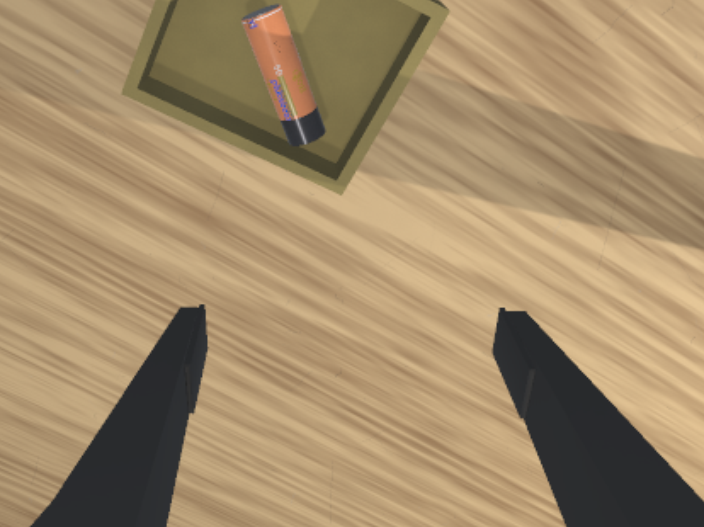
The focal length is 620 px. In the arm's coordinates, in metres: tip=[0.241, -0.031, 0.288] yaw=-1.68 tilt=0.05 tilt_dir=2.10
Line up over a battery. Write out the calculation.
Battery: at (284, 75)
Going straight down, the gripper lands at: (336, 77)
Offset right in the image ≈ -0.027 m
Offset up in the image ≈ 0.006 m
Image right, in the arm's axes = (cos(yaw), sin(yaw)) = (cos(-1.68), sin(-1.68)) = (-0.109, -0.994)
Image up, in the arm's axes = (-sin(yaw), cos(yaw)) = (0.994, -0.109)
Move = offset right × image right + offset up × image up = -0.027 × (-0.109, -0.994) + 0.006 × (0.994, -0.109) = (0.009, 0.026) m
Target = tip + move = (0.241, -0.031) + (0.009, 0.026) = (0.250, -0.005) m
Distance to move = √(0.009² + 0.026²) = 0.028 m
Already lined up (within 0.02 m)? 0.028 ≥ 0.02, so no
